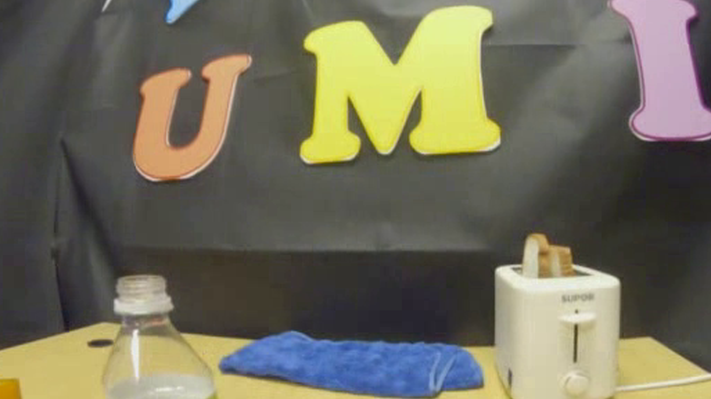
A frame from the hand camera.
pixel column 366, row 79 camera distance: 79.8 cm
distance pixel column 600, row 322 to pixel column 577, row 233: 25.5 cm
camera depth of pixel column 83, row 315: 98.3 cm
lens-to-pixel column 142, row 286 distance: 20.4 cm
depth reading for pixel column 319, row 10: 89.2 cm
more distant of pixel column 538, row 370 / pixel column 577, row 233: pixel column 577, row 233
